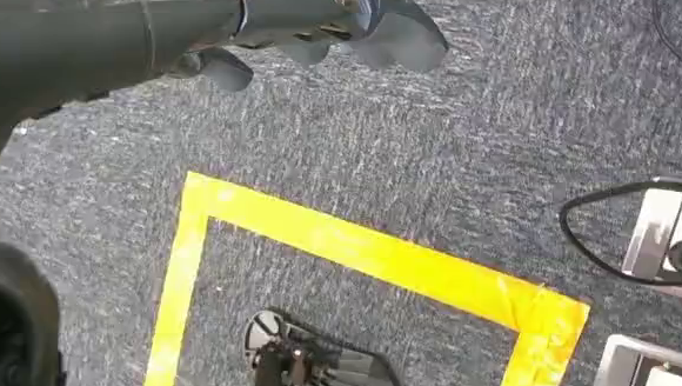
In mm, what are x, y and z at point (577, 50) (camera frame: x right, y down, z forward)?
(263, -158, 583)

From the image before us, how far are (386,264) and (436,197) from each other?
11.3cm

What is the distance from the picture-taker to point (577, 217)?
22.96 inches

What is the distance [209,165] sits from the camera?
80.4 cm

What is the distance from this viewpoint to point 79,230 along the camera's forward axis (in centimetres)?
94.5

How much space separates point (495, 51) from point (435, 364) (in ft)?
1.306

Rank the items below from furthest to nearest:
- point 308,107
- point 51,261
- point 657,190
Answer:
point 51,261
point 308,107
point 657,190

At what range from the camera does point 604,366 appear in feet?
1.862

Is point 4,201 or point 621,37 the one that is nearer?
point 621,37

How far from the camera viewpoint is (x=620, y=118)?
1.857ft

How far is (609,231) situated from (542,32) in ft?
0.780

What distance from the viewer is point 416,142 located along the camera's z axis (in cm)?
66.1

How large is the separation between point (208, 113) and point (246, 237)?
20.5 centimetres

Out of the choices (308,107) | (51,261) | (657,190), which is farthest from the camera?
(51,261)

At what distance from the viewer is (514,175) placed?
0.612 meters

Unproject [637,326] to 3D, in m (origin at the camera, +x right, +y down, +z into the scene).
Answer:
(0.327, 0.148, 0.557)

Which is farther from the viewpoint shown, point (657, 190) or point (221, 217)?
point (221, 217)

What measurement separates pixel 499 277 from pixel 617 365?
15.8 cm

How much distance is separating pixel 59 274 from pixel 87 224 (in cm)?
13.7

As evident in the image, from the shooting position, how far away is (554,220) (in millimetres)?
593

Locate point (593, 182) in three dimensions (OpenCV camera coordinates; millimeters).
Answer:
(282, -10, 577)

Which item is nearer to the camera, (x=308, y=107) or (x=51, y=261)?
(x=308, y=107)

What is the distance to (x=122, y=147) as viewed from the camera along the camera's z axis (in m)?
0.887
